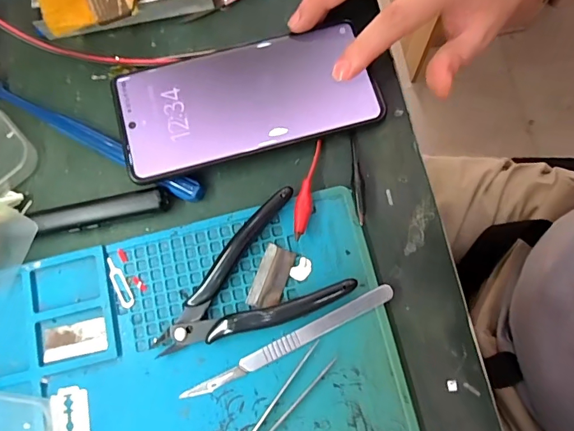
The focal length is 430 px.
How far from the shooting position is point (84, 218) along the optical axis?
269mm

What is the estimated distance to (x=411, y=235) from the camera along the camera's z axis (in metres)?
0.27

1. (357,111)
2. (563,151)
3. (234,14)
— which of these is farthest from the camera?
(563,151)

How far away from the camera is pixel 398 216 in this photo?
0.876 ft

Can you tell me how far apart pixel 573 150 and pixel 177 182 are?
1.08 meters

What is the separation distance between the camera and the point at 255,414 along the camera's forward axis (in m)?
0.25

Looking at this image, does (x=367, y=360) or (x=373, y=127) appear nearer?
(x=367, y=360)

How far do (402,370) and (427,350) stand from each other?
0.02 m

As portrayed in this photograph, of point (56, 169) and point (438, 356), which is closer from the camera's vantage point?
point (438, 356)

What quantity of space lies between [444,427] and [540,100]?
1.08m

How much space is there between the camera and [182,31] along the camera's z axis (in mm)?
307

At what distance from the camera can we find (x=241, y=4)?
1.008 feet

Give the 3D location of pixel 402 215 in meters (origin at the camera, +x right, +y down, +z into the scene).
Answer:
(0.071, 0.000, 0.267)

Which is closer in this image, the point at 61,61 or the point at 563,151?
the point at 61,61

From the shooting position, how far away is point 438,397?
24.2cm

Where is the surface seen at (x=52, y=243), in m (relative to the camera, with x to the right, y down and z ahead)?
(-0.151, 0.018, 0.277)

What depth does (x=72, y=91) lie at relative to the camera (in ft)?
1.00

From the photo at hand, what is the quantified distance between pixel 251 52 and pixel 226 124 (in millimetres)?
55

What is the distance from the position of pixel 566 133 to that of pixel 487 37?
962mm

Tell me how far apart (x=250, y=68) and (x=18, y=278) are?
19.8 cm

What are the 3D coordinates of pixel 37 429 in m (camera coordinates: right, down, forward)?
(-0.145, 0.124, 0.251)

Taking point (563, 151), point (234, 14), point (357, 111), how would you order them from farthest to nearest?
point (563, 151) > point (234, 14) > point (357, 111)

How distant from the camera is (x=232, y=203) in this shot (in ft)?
0.91
